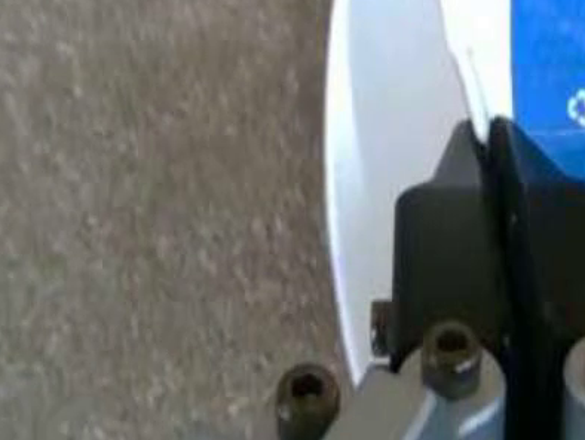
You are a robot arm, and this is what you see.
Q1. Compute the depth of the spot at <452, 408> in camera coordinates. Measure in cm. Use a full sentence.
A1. Seen from the camera, the spot at <452, 408> lies at a depth of 9.0 cm.

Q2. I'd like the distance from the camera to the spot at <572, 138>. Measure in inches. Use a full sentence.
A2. Seen from the camera, the spot at <572, 138> lies at a depth of 5.1 in.

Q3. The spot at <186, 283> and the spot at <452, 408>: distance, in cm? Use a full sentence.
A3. The Euclidean distance from the spot at <186, 283> to the spot at <452, 408> measures 12.1 cm.

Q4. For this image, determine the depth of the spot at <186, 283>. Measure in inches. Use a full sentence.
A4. The estimated depth of the spot at <186, 283> from the camera is 7.9 in.

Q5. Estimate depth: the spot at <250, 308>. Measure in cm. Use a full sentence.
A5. From where the picture was taken, the spot at <250, 308> is about 19.8 cm away.

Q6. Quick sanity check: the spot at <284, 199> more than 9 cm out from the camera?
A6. Yes.

